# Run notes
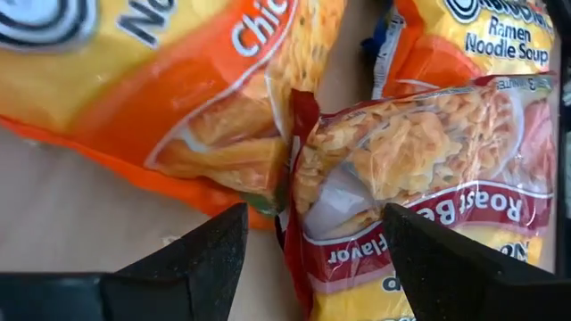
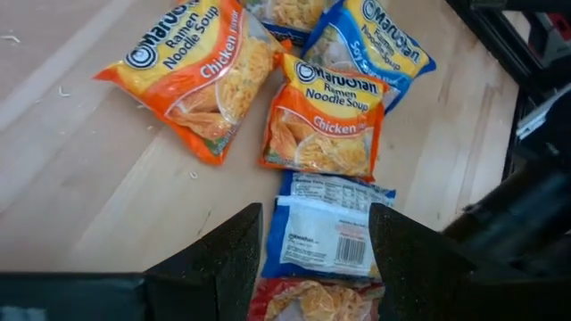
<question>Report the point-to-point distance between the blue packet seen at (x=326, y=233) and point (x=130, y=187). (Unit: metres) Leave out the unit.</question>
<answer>0.184</answer>
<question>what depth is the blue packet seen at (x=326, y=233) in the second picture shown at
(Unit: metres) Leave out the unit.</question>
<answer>0.287</answer>
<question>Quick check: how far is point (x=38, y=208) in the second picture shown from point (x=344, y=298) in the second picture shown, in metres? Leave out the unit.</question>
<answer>0.267</answer>
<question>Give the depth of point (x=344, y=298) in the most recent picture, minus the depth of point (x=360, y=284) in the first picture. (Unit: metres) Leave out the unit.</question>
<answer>0.155</answer>
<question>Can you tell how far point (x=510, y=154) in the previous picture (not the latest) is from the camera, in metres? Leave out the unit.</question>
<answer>0.129</answer>
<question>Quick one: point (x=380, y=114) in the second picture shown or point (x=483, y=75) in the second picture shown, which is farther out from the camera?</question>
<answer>point (x=483, y=75) in the second picture shown</answer>
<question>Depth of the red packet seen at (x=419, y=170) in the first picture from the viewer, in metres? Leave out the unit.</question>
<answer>0.115</answer>
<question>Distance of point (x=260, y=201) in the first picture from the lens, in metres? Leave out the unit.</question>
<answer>0.118</answer>
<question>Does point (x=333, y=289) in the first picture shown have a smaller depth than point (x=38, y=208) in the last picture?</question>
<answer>yes</answer>
